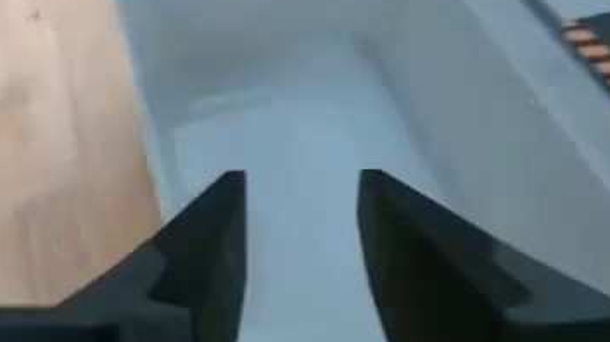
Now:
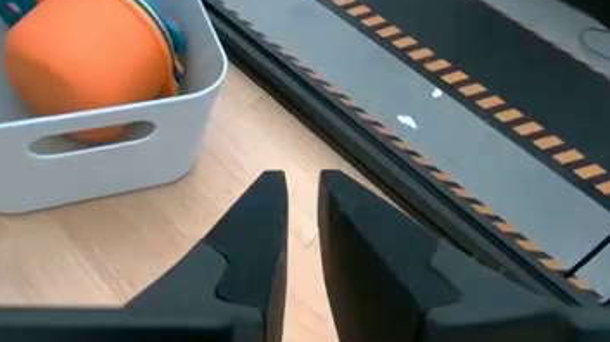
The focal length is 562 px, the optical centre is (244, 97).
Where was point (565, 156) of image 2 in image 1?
out of view
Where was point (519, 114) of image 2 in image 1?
out of view
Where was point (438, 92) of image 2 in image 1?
out of view
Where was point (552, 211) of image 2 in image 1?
out of view
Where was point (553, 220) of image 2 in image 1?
out of view
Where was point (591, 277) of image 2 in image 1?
out of view
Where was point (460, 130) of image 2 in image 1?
out of view
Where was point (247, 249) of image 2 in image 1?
on the gripper
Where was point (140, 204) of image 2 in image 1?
out of view
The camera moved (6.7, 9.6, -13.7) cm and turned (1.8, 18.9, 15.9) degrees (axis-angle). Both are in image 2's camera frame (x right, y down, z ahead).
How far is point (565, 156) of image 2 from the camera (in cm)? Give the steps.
In image 1: out of view, so can't triangulate
Estimated depth ~ 150.9 cm
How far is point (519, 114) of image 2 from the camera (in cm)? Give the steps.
In image 1: out of view, so can't triangulate
Estimated depth ~ 159.4 cm
